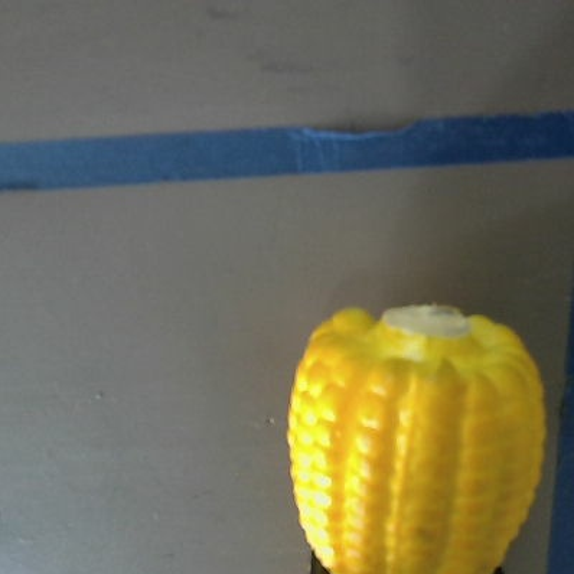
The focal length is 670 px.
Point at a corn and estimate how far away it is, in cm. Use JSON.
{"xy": [417, 429], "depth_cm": 11.7}
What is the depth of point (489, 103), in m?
0.138
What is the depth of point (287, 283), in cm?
15.1
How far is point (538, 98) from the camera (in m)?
0.138
